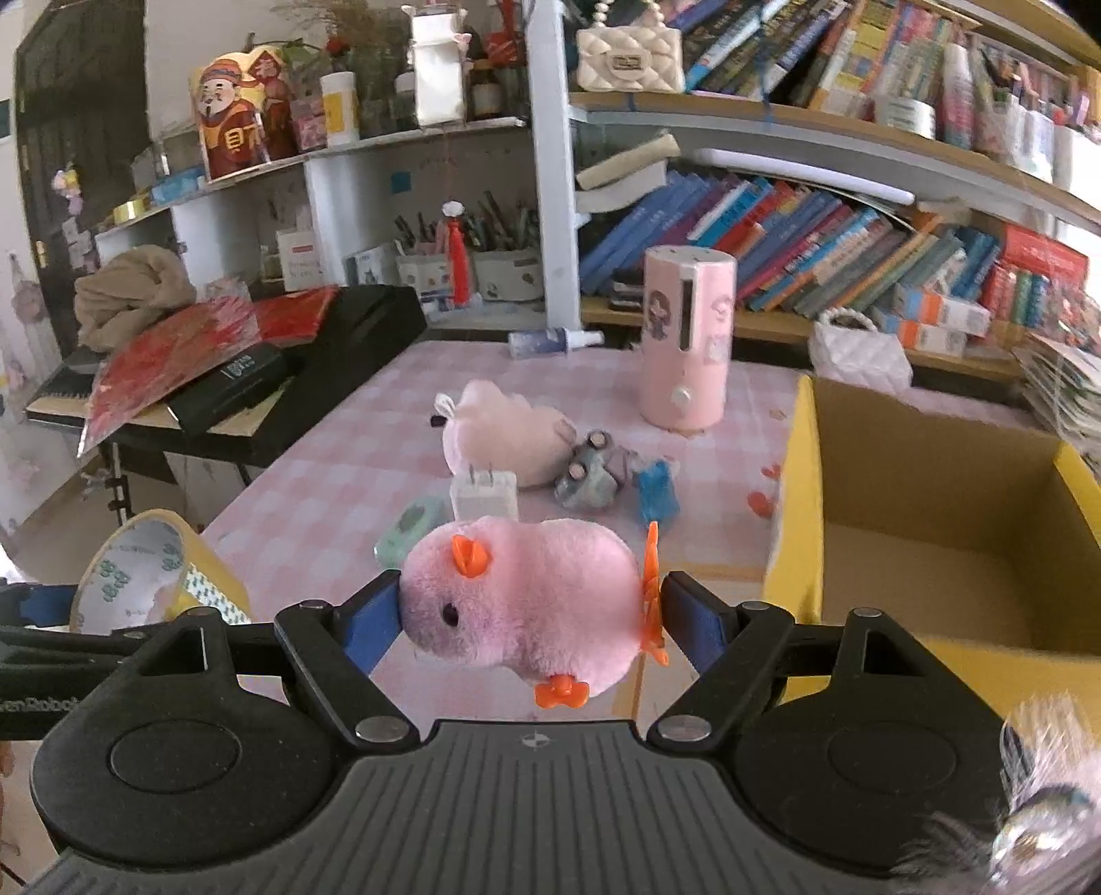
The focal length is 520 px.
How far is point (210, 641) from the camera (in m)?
0.071
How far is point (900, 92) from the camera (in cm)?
41.2
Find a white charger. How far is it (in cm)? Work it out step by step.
Position in the image: (483, 492)
Edge pixels: (450, 494), (517, 493)
Size in the image = √((517 − 450)² + (494 − 493)²) = 67 px
Physical size ≈ 4.5 cm
Distance = focal length × physical size / size in the image = 520 × 4.5 / 67 = 34.9 cm
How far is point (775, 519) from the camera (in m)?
0.343
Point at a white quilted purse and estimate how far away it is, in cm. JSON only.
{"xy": [625, 57], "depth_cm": 45.2}
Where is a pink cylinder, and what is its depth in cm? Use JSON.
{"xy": [689, 284], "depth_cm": 39.7}
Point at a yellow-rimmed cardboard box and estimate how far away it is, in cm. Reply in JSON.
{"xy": [965, 529], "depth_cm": 29.8}
